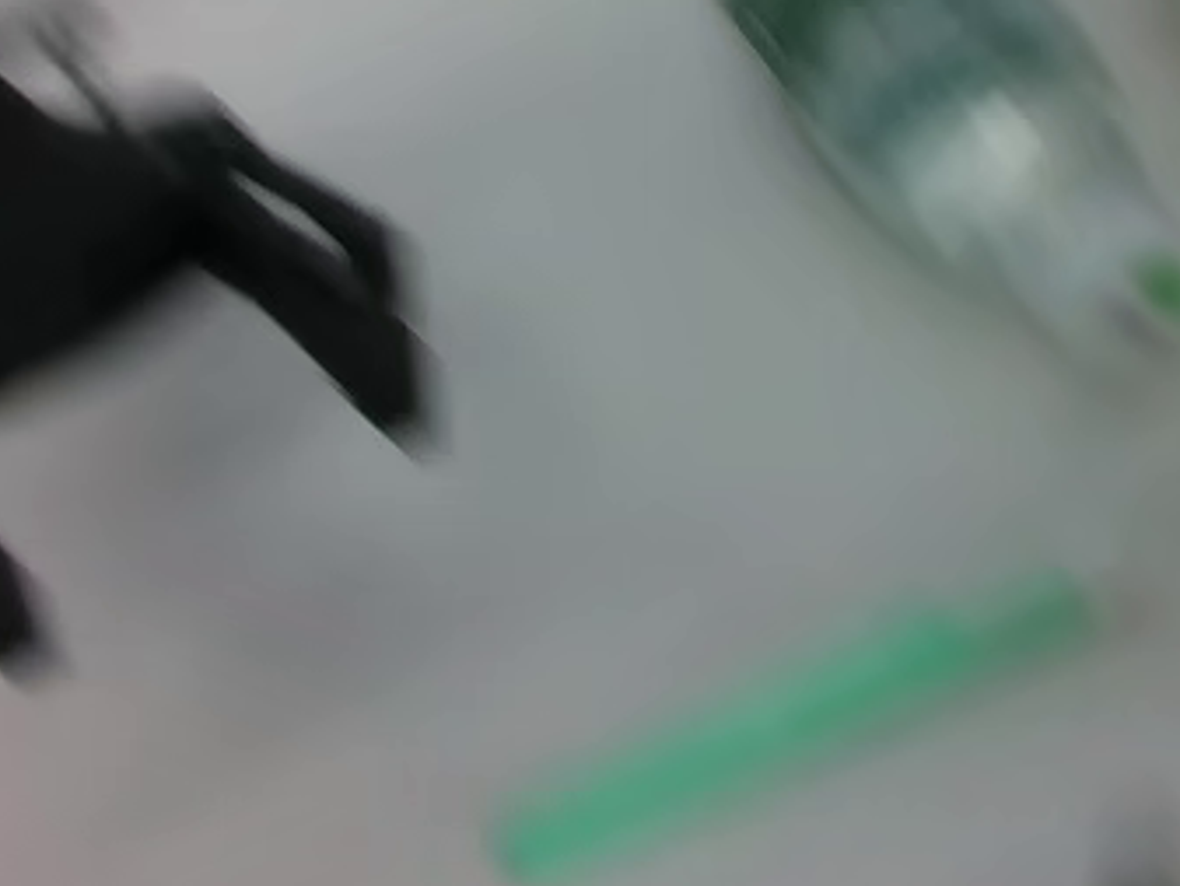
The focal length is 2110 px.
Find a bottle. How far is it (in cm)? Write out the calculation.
Pixel: (943, 85)
Edges: (853, 195), (1063, 15)
Span in pixels = √((1063 - 853)² + (195 - 15)²) = 277 px
Actual span ≈ 5.8 cm
Distance from the camera = focal length · actual span / span in pixels = 2110 · 5.8 / 277 = 44.2 cm
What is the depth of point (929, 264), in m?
0.462
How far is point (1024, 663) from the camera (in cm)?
38.6
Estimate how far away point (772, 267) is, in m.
0.474
